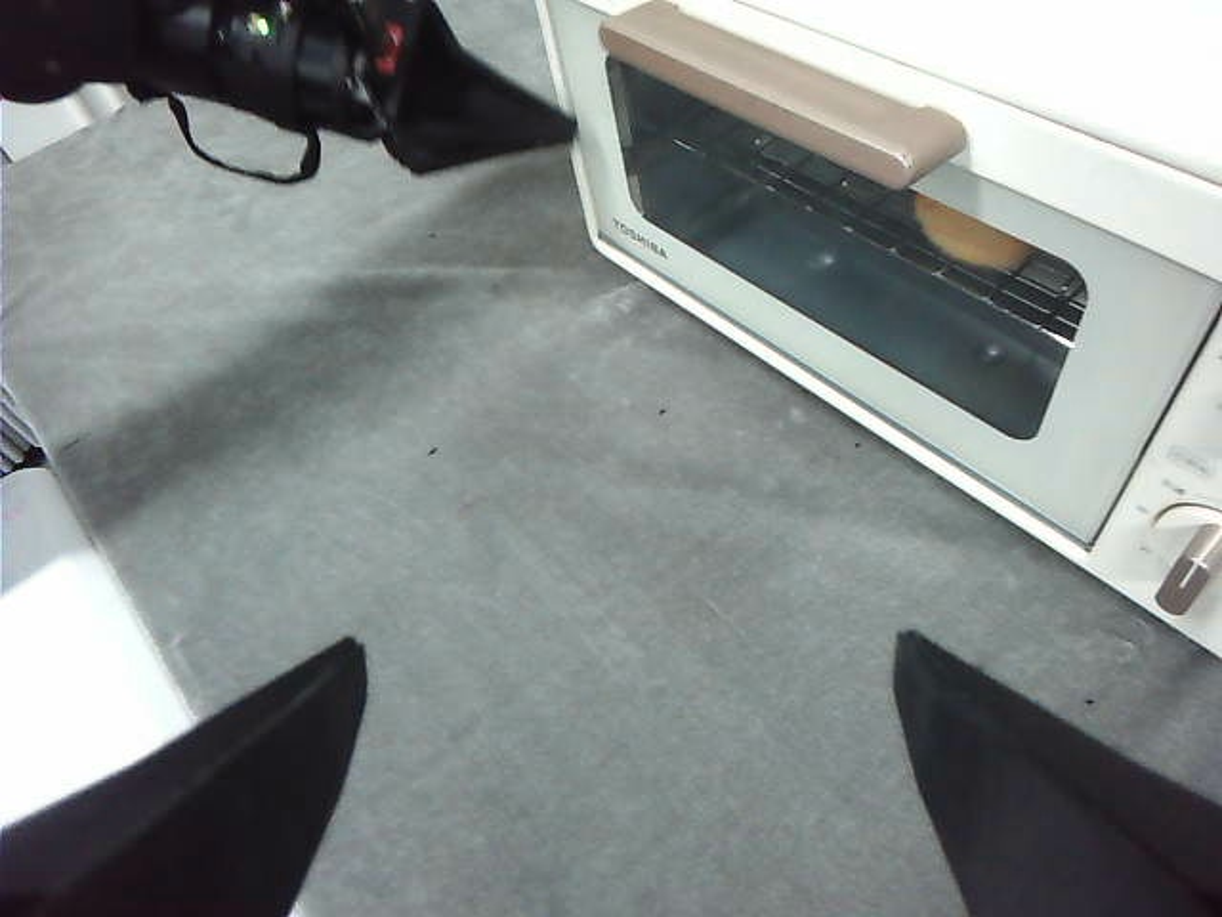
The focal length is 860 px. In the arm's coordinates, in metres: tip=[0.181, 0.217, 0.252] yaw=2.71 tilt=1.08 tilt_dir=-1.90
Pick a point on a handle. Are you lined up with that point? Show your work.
Handle: at (892, 142)
Spot straight below the gripper: below the image
Offset right in the image ≈ 0.068 m
Offset up in the image ≈ 0.165 m
Image right, in the arm's axes = (cos(yaw), sin(yaw)) = (cos(2.71), sin(2.71)) = (-0.908, 0.418)
Image up, in the arm's axes = (-sin(yaw), cos(yaw)) = (-0.418, -0.908)
Move = offset right × image right + offset up × image up = 0.068 × (-0.908, 0.418) + 0.165 × (-0.418, -0.908) = (-0.131, -0.121) m
Goal = tip + move = (0.181, 0.217) + (-0.131, -0.121) = (0.050, 0.096) m
Distance to move = √((-0.131)² + (-0.121)²) = 0.178 m
Lined up (within 0.02 m)? 0.178 ≥ 0.02, so no
